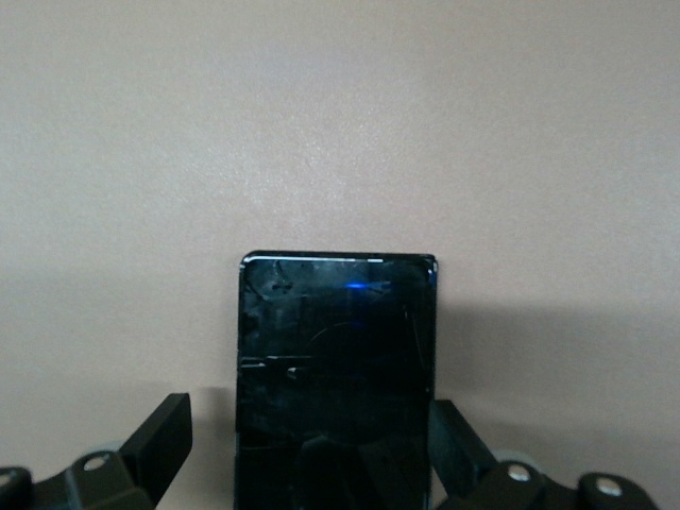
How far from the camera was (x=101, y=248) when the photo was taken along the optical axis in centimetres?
16.8

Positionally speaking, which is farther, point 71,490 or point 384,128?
point 384,128

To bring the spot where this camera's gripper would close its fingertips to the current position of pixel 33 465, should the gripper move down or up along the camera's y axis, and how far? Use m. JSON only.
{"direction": "down", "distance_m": 0.026}

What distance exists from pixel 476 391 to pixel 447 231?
6.1 centimetres

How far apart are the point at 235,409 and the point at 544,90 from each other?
17.0 centimetres

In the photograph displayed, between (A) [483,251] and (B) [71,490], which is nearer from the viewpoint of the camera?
(B) [71,490]

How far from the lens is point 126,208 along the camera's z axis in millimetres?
167

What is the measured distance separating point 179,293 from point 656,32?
204 millimetres

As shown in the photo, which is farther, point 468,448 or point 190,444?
point 190,444

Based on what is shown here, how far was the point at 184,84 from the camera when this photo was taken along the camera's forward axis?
16.6 cm

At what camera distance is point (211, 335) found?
0.533ft

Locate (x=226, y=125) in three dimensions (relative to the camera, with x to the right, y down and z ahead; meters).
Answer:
(-0.046, -0.052, 0.164)

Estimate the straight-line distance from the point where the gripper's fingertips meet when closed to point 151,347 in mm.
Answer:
70

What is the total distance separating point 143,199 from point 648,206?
7.60 inches

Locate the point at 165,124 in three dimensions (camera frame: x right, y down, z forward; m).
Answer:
(-0.072, -0.054, 0.166)

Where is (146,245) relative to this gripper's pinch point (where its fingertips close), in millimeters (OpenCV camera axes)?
(-69, -64, 2)

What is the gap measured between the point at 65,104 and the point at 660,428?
0.264 meters

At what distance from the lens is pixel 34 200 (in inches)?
6.73

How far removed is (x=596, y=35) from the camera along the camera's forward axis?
150 mm

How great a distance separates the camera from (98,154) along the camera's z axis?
0.554ft

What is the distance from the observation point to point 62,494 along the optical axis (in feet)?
0.325

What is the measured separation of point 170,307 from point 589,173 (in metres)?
0.168

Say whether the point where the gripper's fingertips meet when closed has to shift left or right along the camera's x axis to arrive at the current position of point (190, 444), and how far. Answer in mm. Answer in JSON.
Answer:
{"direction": "left", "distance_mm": 45}

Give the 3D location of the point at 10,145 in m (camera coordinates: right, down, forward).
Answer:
(-0.141, -0.047, 0.172)

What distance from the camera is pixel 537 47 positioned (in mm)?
152
